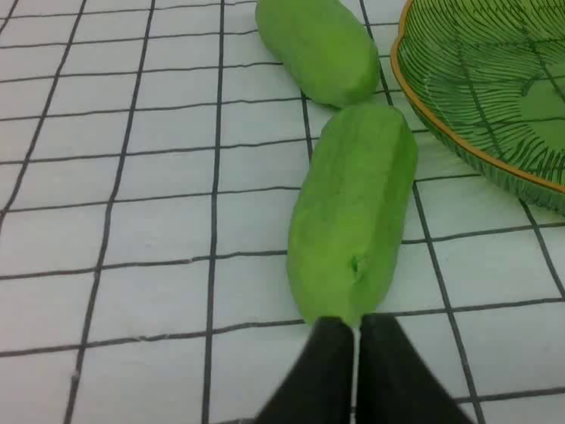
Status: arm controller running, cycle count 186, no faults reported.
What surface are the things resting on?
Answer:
They are on a white surface with a grid of dark lines.
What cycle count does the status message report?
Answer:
The status message reports a cycle count of 186.
Which of the spot at pixel (248, 40) and the green plate seen at (462, 150) is the camera farther from?
Answer:
spot at pixel (248, 40)
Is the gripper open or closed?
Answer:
The gripper looks closed, with its two dark fingers together at the bottom of the view.
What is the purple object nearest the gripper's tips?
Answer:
The object nearest the tips is green, not purple, and it is long with rounded ends.
